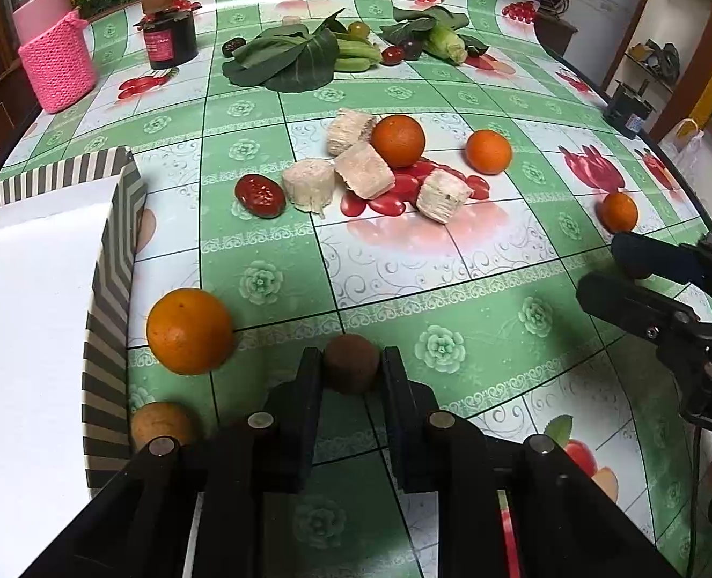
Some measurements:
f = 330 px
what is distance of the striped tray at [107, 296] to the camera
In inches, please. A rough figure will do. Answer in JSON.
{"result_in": 4}
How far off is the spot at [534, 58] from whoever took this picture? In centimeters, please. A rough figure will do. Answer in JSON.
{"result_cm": 38}
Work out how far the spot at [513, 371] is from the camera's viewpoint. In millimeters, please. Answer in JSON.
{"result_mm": 136}
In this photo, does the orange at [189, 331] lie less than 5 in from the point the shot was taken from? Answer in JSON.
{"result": true}
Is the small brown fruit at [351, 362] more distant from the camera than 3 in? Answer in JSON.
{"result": true}
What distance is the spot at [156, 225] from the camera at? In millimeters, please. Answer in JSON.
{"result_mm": 153}
